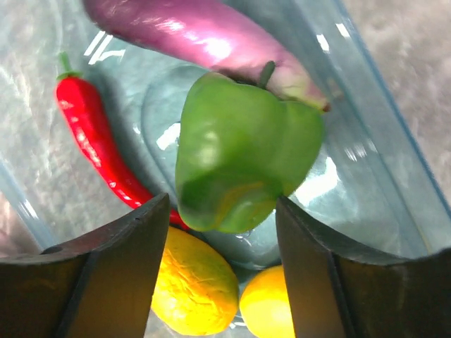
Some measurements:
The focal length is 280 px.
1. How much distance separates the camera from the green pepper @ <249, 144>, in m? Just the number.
0.124
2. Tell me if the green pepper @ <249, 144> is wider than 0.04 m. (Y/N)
Y
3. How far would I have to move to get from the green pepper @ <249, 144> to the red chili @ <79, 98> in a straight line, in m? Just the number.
0.167
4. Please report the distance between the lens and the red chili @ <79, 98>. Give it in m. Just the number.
0.220
